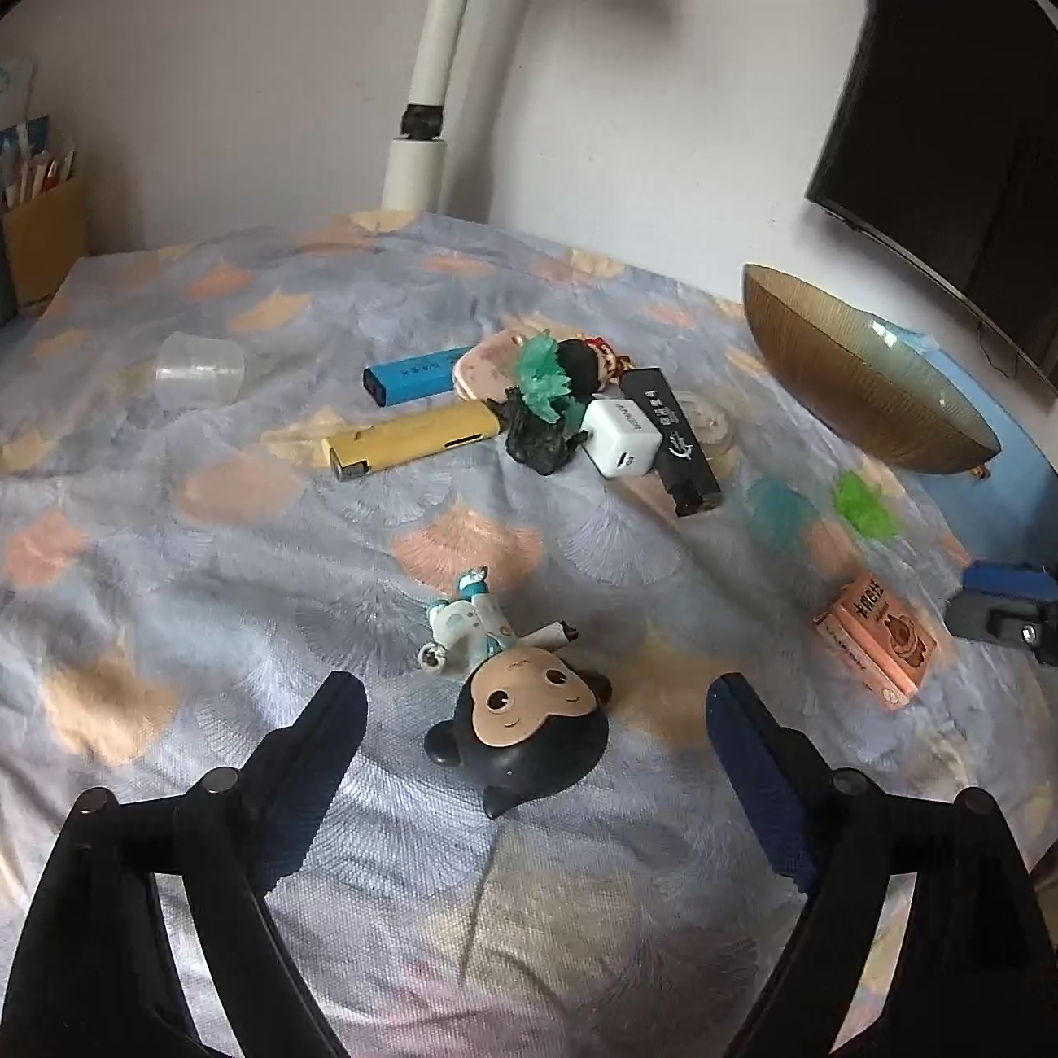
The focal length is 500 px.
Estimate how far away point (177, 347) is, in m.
0.190
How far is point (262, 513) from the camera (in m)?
0.173
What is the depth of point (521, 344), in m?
0.256
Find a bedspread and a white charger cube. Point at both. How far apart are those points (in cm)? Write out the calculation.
Bedspread: at (123, 589), depth ≈ 13.5 cm
White charger cube: at (625, 442), depth ≈ 21.1 cm
Gap across the image ≈ 19.8 cm
Depth gap = 21.1 - 13.5 = 7.6 cm
Straight-line distance = √(gap across the image² + depth gap²) = √(19.8² + 7.6²) = 21.2 cm
